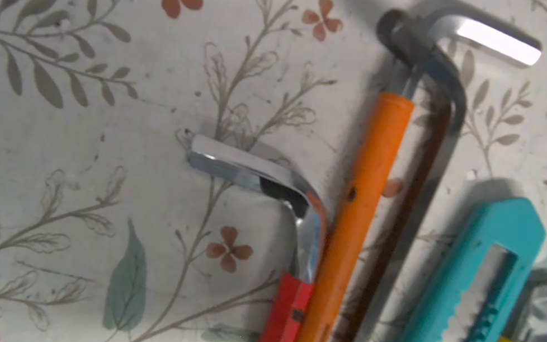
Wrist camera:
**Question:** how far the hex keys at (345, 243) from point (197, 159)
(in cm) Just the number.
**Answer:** 5.3

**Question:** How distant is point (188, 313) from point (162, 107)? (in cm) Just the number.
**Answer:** 6.5

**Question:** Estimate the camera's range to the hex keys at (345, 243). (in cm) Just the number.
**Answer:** 11.7

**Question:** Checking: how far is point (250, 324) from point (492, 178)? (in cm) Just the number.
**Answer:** 9.5

